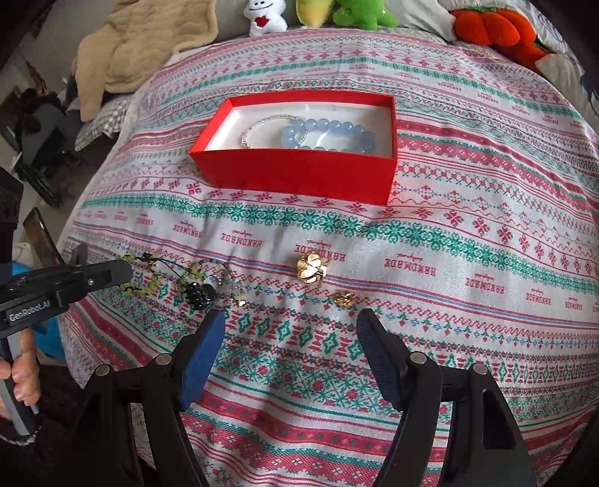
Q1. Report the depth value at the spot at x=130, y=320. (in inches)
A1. 7.2

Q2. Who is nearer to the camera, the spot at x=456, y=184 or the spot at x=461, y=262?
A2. spot at x=461, y=262

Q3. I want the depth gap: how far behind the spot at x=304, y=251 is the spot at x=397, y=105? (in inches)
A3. 1.2

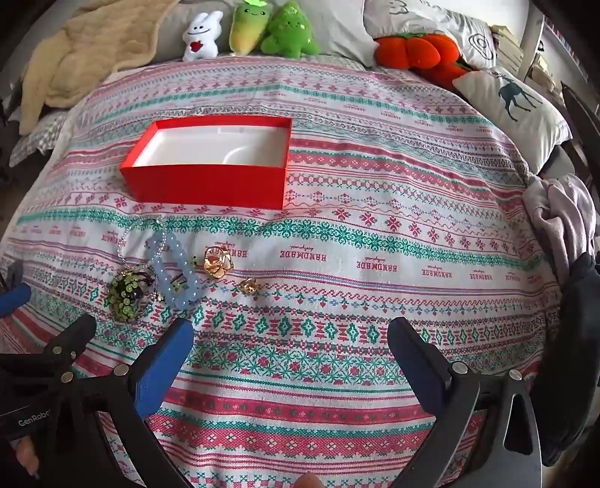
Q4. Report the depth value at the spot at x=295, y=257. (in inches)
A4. 8.1

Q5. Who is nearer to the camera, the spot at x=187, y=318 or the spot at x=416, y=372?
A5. spot at x=416, y=372

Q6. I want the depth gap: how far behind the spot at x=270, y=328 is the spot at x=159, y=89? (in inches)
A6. 7.0

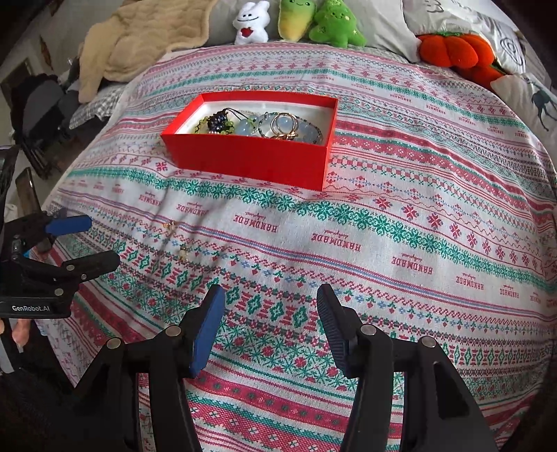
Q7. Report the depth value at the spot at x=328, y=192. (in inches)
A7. 7.9

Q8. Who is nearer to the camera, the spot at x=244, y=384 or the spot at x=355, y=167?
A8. spot at x=244, y=384

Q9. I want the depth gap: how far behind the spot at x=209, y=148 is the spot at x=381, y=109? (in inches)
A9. 2.4

